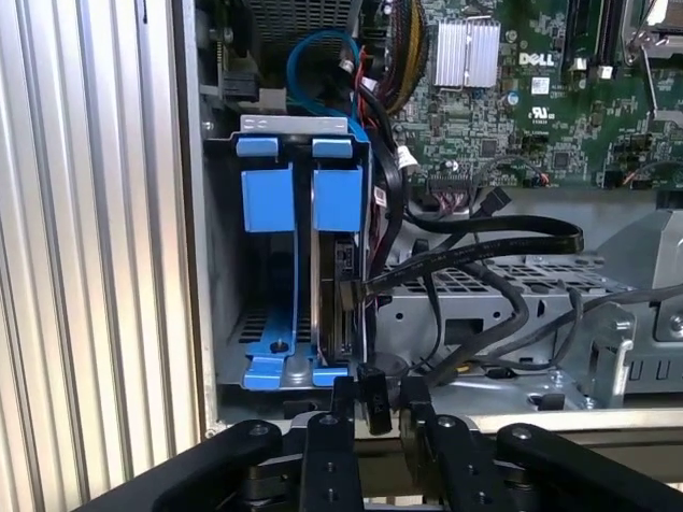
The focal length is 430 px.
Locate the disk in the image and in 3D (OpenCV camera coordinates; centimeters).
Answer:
[342,322], at (0.1, 3.1, 19.8)

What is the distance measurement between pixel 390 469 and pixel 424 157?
21.3cm

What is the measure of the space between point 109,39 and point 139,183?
10.4 centimetres

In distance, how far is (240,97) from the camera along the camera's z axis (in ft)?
0.620

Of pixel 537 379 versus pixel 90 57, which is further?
pixel 90 57

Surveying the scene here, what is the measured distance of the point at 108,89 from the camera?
0.312 metres

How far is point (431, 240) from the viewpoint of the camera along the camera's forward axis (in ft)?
1.070

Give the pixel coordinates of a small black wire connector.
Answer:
(373, 399)

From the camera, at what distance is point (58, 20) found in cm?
30.1

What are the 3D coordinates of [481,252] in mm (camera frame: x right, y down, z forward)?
(59, -2, 179)

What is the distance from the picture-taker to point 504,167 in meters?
0.322

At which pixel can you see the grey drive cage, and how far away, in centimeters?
[226, 268], 22.6 centimeters

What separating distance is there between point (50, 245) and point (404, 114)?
0.291m

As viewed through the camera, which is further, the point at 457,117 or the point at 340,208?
the point at 457,117

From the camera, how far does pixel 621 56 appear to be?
0.309 meters

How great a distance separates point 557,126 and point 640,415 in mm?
211

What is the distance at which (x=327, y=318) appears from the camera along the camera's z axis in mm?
198

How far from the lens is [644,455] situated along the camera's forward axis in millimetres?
202

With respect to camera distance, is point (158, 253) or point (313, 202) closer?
point (313, 202)

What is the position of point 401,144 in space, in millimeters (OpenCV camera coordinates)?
(44, -82, 312)
